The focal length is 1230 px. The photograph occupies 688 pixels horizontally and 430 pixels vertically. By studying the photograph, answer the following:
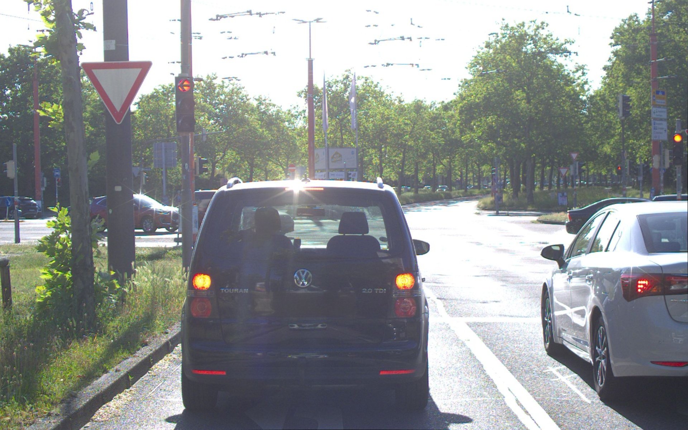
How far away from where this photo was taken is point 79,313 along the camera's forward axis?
1181 centimetres

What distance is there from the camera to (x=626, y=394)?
346 inches

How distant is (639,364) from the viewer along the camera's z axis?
840cm

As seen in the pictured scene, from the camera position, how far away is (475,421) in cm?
840

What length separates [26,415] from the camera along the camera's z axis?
764 cm

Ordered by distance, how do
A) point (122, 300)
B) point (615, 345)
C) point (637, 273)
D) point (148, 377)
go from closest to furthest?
point (637, 273)
point (615, 345)
point (148, 377)
point (122, 300)

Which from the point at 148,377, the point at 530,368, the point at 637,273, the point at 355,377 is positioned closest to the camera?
the point at 355,377

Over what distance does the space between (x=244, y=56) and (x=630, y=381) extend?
1015 inches

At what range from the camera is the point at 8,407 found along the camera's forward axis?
7.81m

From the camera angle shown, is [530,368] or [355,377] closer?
[355,377]

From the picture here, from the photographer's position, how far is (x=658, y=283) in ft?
27.2

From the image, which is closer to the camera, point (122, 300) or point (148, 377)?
point (148, 377)

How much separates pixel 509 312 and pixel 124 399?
805 cm

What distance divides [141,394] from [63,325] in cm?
240

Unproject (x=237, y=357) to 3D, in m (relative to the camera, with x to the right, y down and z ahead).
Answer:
(-0.68, 0.95, 7.99)

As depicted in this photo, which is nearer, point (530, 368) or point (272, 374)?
point (272, 374)

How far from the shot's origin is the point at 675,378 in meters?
8.15

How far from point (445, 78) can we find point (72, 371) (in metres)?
32.3

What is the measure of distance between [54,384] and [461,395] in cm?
304

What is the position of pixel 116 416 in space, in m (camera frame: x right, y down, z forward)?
(-1.55, 1.41, 8.43)

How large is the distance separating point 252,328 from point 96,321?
4627 mm

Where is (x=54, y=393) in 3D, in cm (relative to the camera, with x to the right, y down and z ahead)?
(-196, 124, 838)

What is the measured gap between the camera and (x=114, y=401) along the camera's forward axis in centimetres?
869
